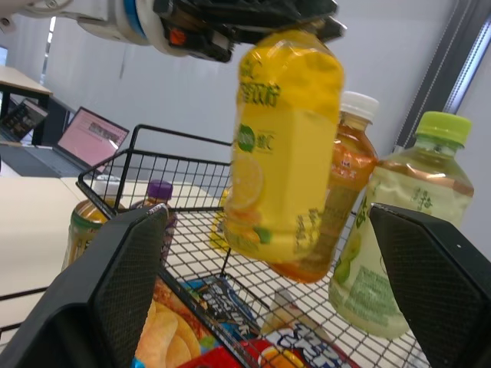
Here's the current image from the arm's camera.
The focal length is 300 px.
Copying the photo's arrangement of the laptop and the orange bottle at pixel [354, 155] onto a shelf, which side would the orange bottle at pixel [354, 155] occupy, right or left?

right

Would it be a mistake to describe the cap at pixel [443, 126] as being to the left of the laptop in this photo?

yes

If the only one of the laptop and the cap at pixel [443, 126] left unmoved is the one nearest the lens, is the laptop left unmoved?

no

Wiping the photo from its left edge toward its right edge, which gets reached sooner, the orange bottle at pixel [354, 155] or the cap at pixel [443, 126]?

the orange bottle

